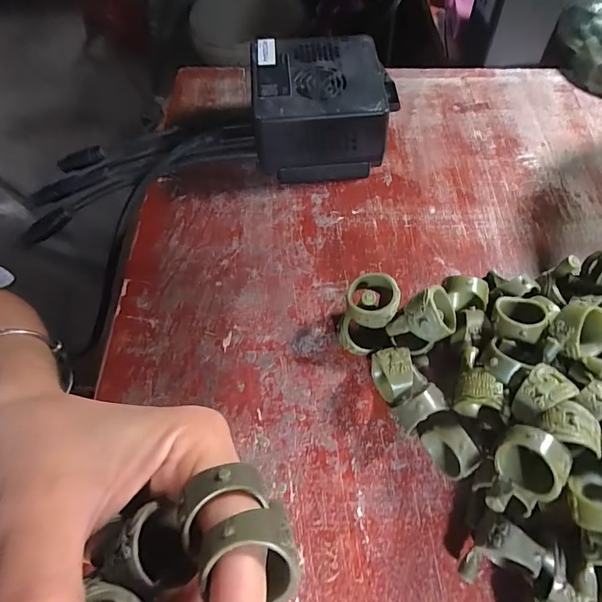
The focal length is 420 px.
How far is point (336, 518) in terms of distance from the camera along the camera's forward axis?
0.596 feet

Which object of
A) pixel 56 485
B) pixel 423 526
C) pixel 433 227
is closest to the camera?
pixel 56 485

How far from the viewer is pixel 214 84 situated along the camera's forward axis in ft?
1.050

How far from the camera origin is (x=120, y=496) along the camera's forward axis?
0.127 metres

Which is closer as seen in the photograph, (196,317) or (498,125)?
(196,317)

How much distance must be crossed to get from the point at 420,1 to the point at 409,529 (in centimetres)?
46.5

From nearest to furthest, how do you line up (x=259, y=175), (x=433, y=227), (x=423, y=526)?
(x=423, y=526) < (x=433, y=227) < (x=259, y=175)

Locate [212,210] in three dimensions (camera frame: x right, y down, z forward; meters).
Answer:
(-0.053, -0.056, 0.270)

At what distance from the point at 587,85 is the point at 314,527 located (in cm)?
35.0

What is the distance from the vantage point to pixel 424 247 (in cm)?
24.3

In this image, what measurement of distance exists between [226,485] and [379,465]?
96mm

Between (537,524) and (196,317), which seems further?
(196,317)

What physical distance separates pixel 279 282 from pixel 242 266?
24mm

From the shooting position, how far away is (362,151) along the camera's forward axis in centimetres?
25.5

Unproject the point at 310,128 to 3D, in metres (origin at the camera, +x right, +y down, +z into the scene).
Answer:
(0.007, -0.098, 0.239)

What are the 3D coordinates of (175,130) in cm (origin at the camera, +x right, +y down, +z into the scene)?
(-8.1, -11.3, 29.3)

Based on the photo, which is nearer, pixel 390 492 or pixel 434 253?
pixel 390 492

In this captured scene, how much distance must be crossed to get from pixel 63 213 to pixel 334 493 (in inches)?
9.40

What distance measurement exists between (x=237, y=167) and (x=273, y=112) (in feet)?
0.193

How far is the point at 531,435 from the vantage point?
14.4cm

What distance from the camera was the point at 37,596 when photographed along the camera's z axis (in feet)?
0.306

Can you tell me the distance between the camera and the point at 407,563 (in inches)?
6.72

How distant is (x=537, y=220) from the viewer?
0.803ft
